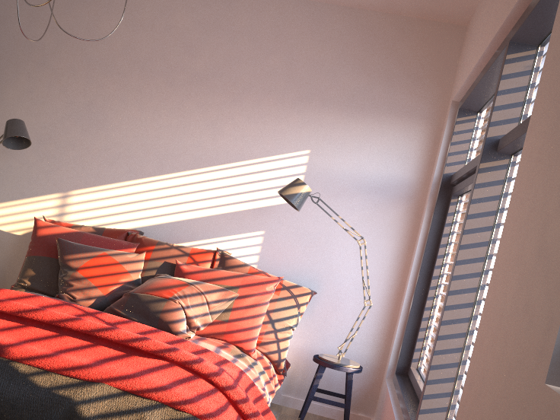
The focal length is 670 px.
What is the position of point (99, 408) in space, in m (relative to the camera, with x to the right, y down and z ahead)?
(-0.74, 0.82, 2.68)

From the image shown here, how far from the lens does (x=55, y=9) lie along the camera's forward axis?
17.2 feet

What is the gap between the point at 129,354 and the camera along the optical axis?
3.02 metres

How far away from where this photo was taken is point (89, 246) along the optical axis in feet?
14.5

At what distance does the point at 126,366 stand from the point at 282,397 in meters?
2.23

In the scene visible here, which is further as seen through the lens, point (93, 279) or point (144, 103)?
point (144, 103)

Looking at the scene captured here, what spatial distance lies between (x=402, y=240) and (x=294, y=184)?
0.99 m

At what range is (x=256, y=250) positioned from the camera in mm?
4965

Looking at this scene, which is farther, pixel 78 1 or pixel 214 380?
pixel 78 1

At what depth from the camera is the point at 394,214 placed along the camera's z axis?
4.87m

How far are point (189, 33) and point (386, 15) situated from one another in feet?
4.68

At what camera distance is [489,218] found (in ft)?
10.2

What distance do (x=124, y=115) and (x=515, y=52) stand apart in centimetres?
298

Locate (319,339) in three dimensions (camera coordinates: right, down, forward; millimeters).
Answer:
(292, 945, 4874)

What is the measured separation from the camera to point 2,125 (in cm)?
524

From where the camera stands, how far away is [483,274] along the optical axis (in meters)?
3.07

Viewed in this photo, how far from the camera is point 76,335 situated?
121 inches

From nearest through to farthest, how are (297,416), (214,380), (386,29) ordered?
(214,380), (297,416), (386,29)

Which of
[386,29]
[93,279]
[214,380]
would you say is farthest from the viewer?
[386,29]

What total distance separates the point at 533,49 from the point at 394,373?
2366 millimetres

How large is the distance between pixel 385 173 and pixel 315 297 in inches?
40.3

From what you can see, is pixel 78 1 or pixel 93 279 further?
pixel 78 1

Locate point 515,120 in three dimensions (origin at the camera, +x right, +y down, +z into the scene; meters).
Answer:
(1.05, -0.39, 3.13)
